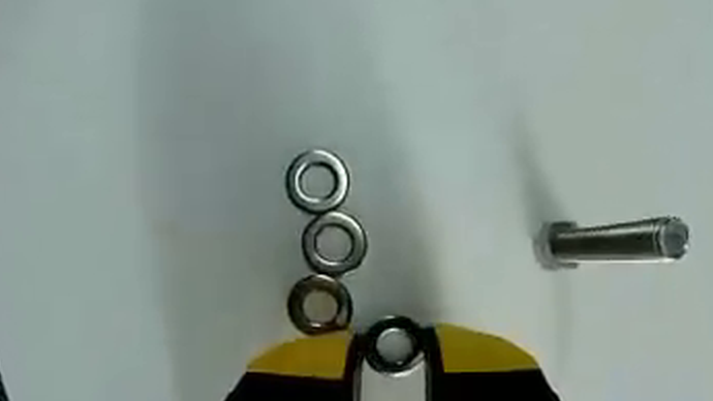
(1) Edge to edge, how wide is the washer at [315, 160]? (Unit: cm) Round it. Write numbers in words.
Solution: Two centimetres.
